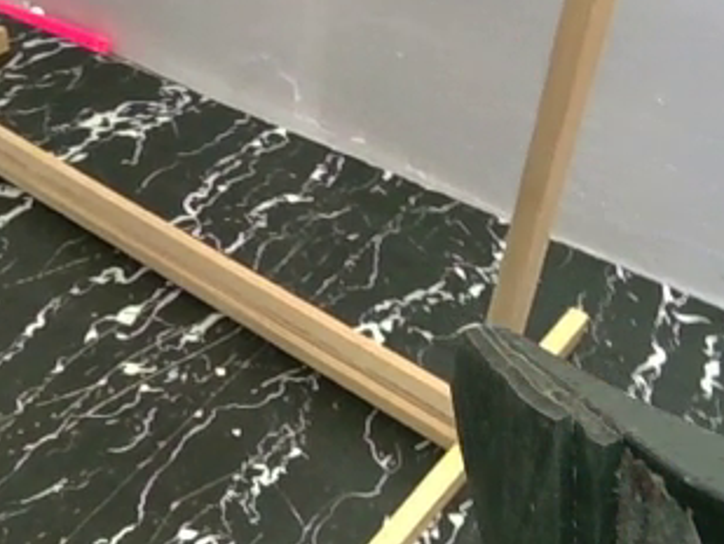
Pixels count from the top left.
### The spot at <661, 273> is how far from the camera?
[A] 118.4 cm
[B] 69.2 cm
B

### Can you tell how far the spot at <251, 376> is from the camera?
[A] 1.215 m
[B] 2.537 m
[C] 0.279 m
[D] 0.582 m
D

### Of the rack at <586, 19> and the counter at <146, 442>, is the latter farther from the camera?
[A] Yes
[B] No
A

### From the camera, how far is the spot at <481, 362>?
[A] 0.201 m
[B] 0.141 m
B

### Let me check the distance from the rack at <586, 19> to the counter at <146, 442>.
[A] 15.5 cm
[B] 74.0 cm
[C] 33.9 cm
C

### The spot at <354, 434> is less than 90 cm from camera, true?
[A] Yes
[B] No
A

